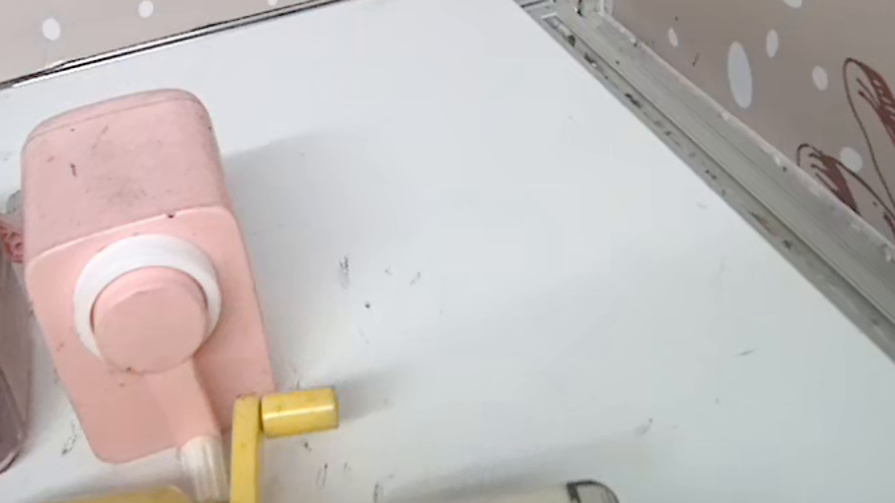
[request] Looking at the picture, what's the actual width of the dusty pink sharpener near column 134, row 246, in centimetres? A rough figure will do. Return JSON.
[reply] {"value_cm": 5}
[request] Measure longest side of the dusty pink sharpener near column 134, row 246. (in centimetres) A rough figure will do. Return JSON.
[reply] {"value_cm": 9}
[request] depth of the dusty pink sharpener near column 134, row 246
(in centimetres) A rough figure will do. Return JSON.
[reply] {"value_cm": 22}
